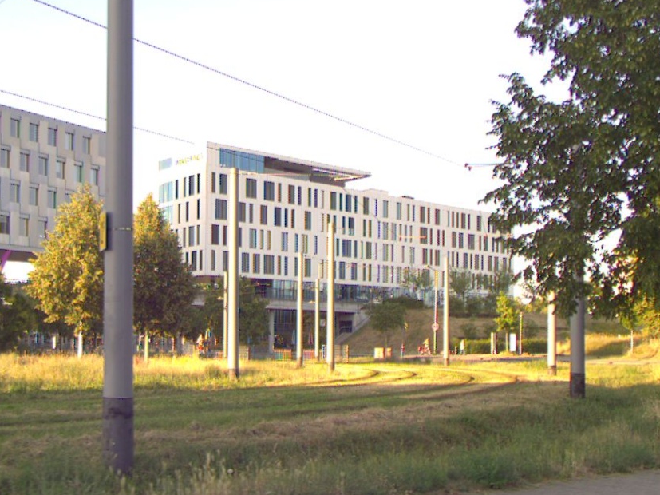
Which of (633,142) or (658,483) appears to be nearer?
(658,483)

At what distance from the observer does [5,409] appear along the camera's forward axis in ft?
35.9

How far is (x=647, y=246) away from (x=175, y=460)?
365 inches

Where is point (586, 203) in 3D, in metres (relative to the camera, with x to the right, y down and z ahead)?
(4.07, -0.63, 13.64)

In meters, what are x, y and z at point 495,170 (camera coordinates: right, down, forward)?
(2.69, -1.19, 13.96)

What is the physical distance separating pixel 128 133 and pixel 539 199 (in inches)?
300

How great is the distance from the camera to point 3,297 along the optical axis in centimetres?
5380

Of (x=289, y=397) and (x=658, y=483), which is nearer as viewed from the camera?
(x=658, y=483)

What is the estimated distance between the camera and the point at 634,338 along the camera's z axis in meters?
71.2

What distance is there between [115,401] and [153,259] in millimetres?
40234

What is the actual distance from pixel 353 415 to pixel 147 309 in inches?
1491

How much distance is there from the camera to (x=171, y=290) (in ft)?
157

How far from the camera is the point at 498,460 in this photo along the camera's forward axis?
319 inches

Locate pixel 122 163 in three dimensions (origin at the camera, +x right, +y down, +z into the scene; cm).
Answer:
(-221, -86, 820)

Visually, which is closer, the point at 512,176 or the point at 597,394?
the point at 512,176

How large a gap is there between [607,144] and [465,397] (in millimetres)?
5252

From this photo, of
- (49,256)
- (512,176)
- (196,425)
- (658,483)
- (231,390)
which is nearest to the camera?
(658,483)

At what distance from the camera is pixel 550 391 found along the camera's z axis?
18317mm

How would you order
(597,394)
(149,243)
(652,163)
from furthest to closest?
(149,243) > (597,394) > (652,163)

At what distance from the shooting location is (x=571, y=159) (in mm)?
13571

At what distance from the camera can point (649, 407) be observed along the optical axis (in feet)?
41.6

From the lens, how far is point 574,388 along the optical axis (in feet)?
64.8

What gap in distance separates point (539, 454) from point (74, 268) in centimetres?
3921
